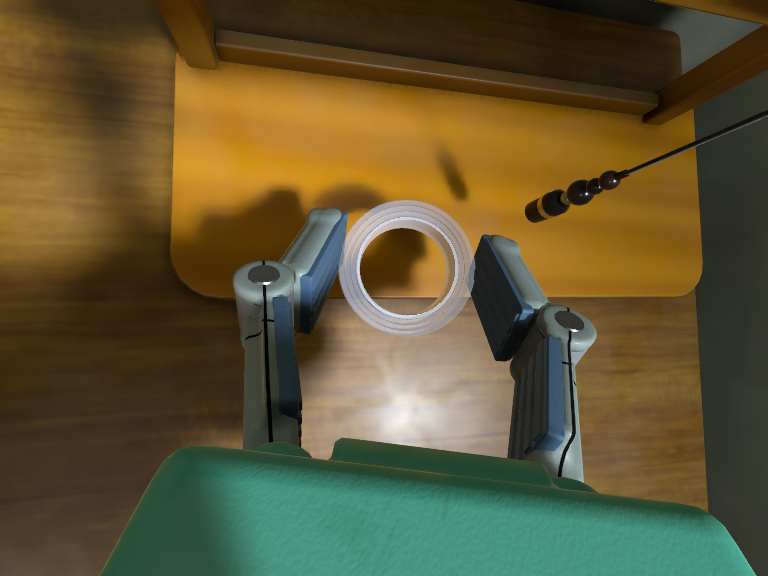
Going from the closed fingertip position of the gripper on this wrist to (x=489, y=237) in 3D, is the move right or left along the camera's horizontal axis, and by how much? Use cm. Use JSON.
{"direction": "right", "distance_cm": 2.9}

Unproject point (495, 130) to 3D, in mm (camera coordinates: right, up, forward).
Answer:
(63, 88, 198)

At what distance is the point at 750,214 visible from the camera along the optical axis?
0.882 ft

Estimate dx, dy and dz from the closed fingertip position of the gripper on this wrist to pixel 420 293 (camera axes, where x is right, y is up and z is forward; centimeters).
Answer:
(1.0, -1.2, 5.7)

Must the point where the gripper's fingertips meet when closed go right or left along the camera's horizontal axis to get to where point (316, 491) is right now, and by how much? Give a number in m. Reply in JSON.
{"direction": "left", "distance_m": 0.017}

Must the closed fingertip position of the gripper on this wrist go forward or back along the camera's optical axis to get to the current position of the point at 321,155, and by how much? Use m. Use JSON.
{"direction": "forward", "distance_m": 0.050}

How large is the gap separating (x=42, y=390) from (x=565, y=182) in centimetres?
28.1

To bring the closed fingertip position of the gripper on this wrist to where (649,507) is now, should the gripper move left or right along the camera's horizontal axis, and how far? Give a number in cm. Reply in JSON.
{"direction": "right", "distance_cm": 2.4}

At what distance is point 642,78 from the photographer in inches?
9.21

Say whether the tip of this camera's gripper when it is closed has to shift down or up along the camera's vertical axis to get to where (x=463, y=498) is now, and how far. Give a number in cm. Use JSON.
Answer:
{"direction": "down", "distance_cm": 3.4}

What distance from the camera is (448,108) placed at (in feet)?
0.632

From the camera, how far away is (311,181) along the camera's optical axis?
175 mm

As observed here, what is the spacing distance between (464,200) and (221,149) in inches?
4.89

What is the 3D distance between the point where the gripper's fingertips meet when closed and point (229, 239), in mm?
91

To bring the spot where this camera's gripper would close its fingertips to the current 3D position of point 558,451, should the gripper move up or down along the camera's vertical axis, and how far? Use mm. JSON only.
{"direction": "down", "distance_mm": 41}

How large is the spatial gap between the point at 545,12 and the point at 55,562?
1.259ft

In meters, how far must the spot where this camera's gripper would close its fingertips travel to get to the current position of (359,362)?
0.078

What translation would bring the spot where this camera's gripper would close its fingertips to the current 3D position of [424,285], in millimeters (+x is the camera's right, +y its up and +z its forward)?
(12, -8, 58)

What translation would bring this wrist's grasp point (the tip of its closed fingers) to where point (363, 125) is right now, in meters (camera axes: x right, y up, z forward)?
(-0.020, 0.075, 0.056)

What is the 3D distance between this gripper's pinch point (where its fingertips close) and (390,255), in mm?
55
